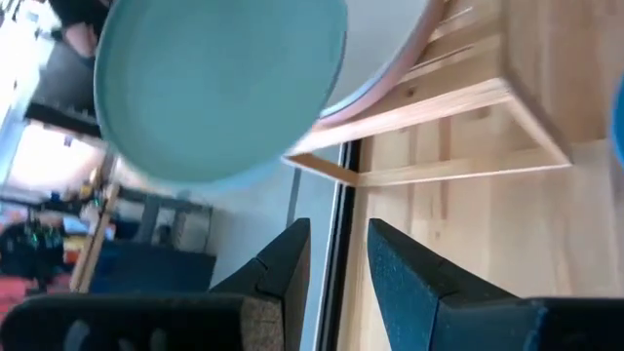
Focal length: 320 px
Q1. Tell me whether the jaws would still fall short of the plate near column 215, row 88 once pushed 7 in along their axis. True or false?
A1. false

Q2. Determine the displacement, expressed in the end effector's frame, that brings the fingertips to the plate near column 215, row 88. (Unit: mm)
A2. 79 mm left, 39 mm up, 132 mm forward

